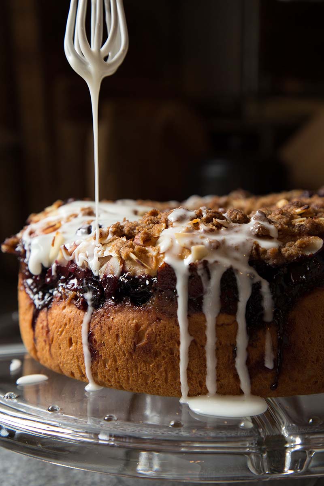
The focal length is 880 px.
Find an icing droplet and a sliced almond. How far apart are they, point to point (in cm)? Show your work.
Icing droplet: at (31, 379), depth ~ 36.6 cm
Sliced almond: at (56, 246), depth ~ 36.4 cm
Offset in the image plane ~ 5.6 cm
Depth offset = 36.6 - 36.4 = 0.2 cm
Distance = sqrt(offset in the image plane**2 + depth offset**2) = sqrt(5.6**2 + 0.2**2) = 5.6 cm
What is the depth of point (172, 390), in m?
0.34
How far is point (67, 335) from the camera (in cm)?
36.2
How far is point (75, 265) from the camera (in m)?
0.35
